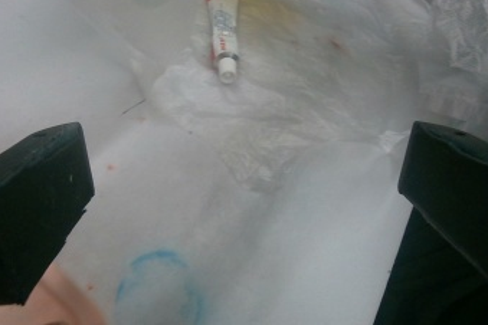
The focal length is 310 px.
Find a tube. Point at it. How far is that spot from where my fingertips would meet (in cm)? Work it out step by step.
Where the fingertips would meet: at (244, 139), depth ≈ 10.8 cm
Tube: at (223, 35), depth ≈ 27.0 cm
Ahead = object depth - fingertip depth = 27.0 - 10.8 = 16.2 cm
Right of the fingertips ≈ -1.1 cm
Down from the fingertips ≈ -9.7 cm
Straight-line distance = √(ahead² + right² + down²) = √(16.2² + (-1.1)² + (-9.7)²) = 18.9 cm
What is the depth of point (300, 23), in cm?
32.4
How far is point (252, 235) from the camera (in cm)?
19.3
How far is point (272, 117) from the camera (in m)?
0.247
